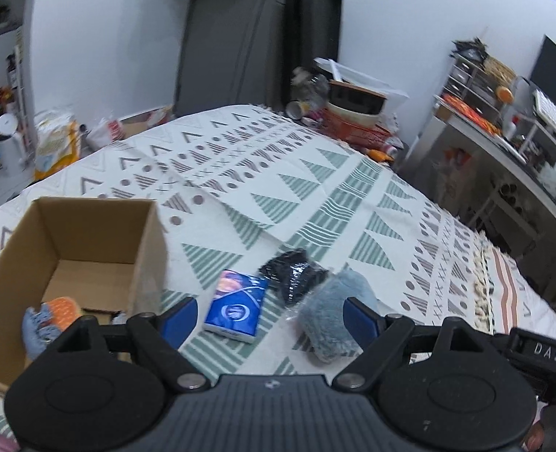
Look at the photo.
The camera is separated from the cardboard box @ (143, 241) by 0.199 metres.
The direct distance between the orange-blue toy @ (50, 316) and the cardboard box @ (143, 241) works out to 0.117 metres.
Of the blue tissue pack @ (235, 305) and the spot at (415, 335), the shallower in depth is the spot at (415, 335).
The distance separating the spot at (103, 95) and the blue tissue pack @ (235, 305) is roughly 1.382 metres.
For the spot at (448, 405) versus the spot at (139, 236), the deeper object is the spot at (139, 236).
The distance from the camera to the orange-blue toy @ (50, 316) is 0.167 metres.
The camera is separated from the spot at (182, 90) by 1.470 metres.
